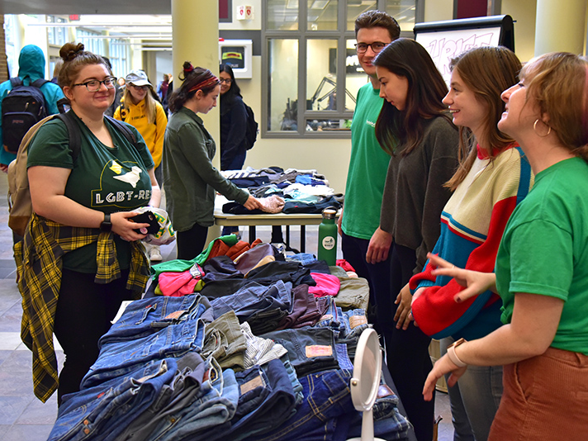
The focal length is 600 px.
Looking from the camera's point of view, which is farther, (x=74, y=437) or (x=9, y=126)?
(x=9, y=126)

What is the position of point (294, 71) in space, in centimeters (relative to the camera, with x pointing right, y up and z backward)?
(1, 206, -834)

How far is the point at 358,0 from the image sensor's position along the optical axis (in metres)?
8.15

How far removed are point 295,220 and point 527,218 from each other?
2.44 meters

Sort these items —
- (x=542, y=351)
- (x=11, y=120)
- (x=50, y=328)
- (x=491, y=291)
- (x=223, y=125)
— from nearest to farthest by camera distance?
(x=542, y=351) < (x=491, y=291) < (x=50, y=328) < (x=11, y=120) < (x=223, y=125)

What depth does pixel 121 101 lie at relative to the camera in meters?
4.99

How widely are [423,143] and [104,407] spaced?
128 cm

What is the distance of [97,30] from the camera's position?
790 inches

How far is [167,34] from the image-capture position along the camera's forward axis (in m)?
20.0

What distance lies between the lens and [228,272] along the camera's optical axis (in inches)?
95.5

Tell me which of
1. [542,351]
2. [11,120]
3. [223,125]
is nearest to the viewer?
[542,351]

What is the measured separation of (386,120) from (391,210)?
349 mm

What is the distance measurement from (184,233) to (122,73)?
73.6ft

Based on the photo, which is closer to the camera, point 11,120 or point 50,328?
point 50,328

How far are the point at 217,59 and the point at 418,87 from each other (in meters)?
3.18

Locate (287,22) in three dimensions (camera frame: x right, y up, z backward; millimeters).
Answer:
(-84, 2694, -8196)

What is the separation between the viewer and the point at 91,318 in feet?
7.70

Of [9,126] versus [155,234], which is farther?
[9,126]

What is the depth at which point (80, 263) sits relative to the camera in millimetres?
2291

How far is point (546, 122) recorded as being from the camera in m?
1.21

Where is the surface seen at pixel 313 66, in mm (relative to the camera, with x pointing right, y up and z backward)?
(270, 2142, -8365)

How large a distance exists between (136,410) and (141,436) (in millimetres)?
60

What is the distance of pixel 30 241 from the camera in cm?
230
